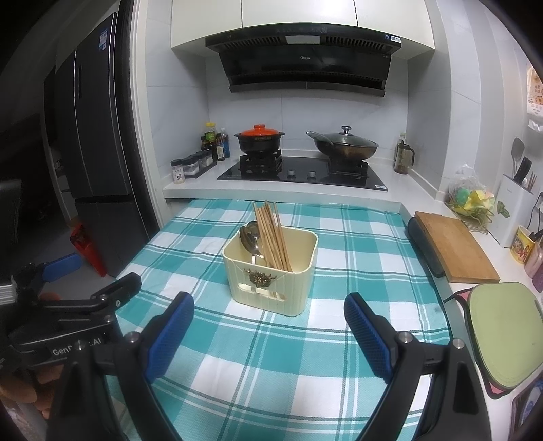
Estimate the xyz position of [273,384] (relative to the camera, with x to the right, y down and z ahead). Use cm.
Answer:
(0.8, 24.6, 27.7)

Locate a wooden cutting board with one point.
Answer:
(455,244)

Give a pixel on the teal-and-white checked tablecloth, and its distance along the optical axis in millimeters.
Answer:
(339, 356), 310 millimeters

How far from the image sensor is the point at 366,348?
0.087m

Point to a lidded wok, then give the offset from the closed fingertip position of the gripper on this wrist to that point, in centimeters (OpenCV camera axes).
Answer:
(343, 146), offset (31.6, -40.9, 65.4)

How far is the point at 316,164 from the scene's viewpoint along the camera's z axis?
1061mm

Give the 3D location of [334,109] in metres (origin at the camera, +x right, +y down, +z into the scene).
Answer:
(0.390, -0.736, 1.025)

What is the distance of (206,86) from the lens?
3.476 ft

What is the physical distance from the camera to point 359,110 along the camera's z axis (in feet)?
3.234

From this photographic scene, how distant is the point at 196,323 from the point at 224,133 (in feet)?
3.807

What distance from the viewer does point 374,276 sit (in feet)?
1.514

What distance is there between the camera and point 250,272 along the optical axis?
0.356m

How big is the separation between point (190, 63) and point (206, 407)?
56.76 inches

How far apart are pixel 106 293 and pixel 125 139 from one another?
0.899 metres

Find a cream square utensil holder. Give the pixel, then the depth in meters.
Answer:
(272,282), 0.352 meters

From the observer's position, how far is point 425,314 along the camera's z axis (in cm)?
34.4

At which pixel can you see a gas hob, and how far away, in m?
[302,175], 0.904 m

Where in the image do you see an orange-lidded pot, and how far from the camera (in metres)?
[260, 137], 0.900 metres

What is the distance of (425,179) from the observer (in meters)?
0.799

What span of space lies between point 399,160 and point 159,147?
1269 millimetres

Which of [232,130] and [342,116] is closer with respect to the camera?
[342,116]

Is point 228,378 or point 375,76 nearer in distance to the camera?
point 228,378

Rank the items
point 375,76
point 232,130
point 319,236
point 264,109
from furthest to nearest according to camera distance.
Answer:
point 232,130 > point 264,109 > point 375,76 > point 319,236
